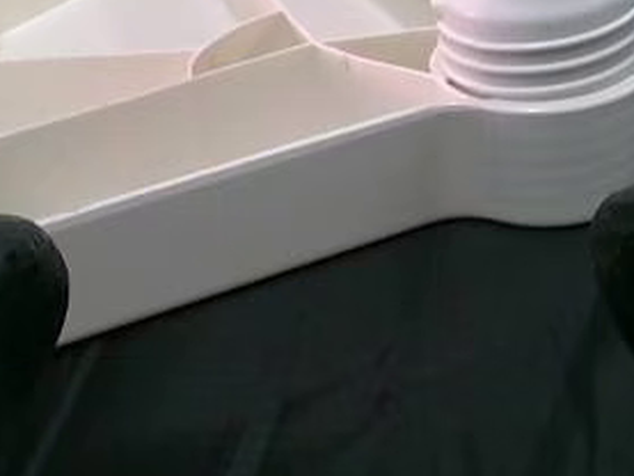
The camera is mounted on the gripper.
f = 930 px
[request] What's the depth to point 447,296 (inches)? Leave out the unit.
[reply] 8.3
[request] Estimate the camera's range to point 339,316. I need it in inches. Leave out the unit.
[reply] 8.3
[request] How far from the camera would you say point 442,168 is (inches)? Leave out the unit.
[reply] 8.6
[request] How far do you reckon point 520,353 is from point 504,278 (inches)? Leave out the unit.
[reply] 1.0
